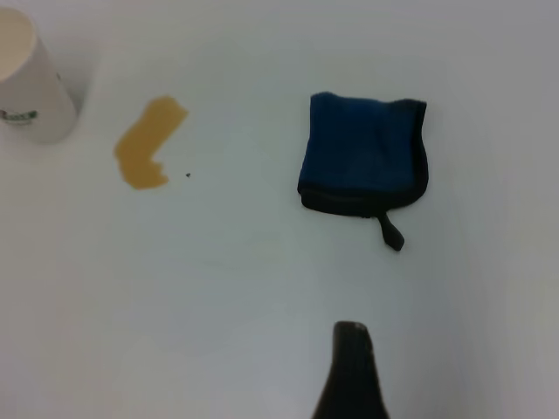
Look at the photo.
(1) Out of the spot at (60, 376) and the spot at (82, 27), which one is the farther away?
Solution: the spot at (82, 27)
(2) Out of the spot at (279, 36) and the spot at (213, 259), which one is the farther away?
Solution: the spot at (279, 36)
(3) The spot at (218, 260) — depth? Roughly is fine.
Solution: about 47 cm
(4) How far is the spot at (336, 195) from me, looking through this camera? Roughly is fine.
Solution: about 48 cm
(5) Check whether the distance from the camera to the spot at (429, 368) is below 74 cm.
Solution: yes
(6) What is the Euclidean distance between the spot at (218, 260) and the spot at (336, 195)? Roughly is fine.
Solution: about 12 cm
